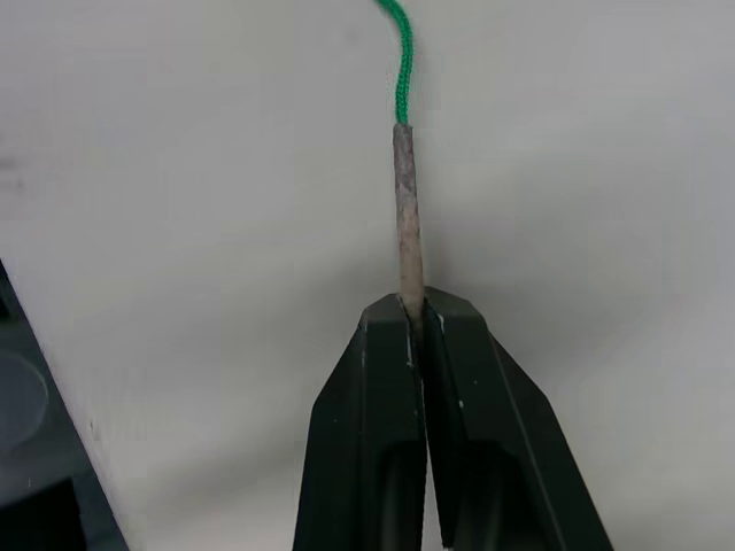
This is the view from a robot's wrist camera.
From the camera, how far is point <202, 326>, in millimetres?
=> 100 mm.
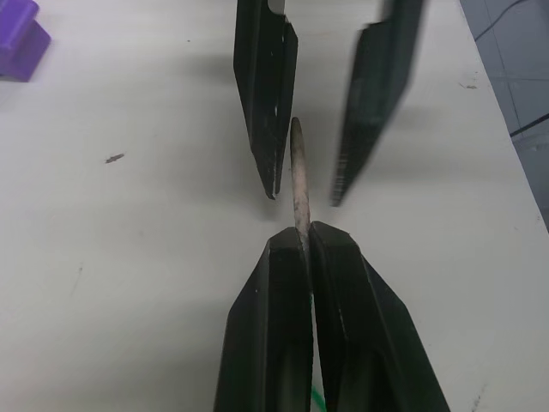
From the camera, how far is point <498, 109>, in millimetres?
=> 144 mm.
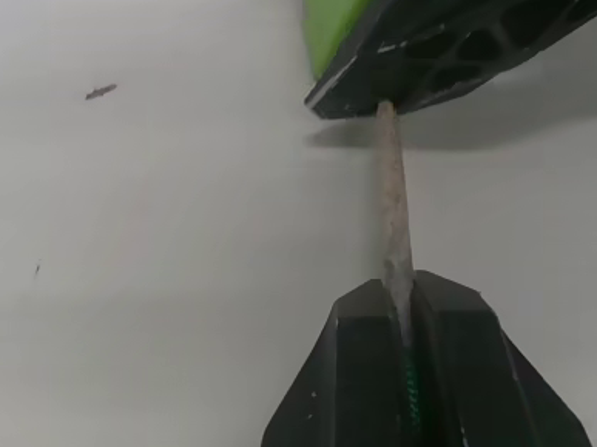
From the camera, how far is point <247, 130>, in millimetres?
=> 133 mm.
